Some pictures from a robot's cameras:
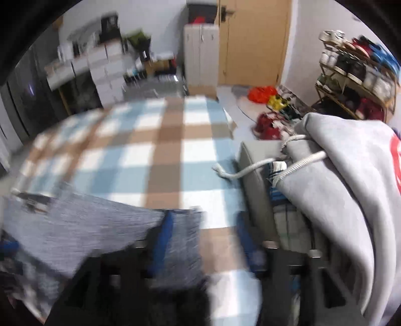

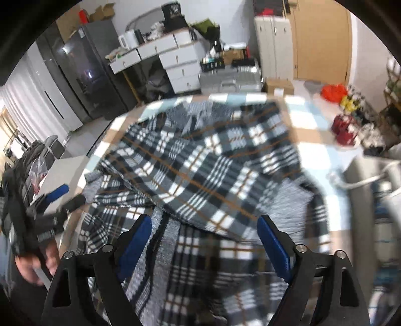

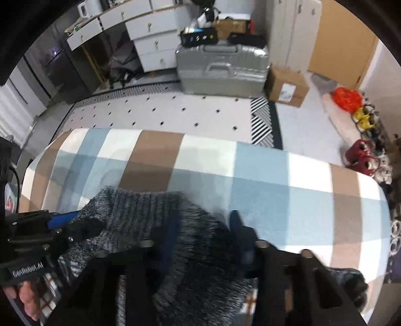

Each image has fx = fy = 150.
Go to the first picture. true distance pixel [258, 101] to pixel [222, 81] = 473 millimeters
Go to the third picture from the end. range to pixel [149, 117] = 385 millimeters
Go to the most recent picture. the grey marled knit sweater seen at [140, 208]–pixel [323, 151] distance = 792 millimeters
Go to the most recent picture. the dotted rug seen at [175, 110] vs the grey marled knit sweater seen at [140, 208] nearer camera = the grey marled knit sweater
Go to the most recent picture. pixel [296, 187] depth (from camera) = 139 millimeters
